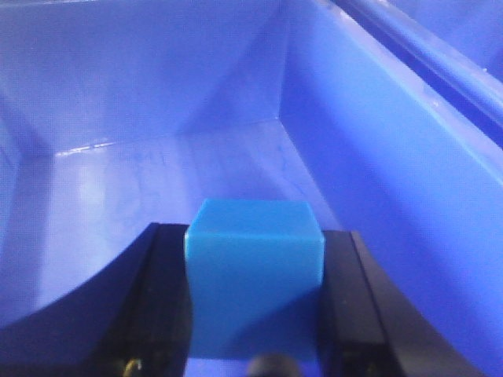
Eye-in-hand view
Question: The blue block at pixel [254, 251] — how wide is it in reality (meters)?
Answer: 0.03

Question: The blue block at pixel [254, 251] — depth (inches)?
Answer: 4

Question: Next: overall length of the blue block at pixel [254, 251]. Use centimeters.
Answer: 4

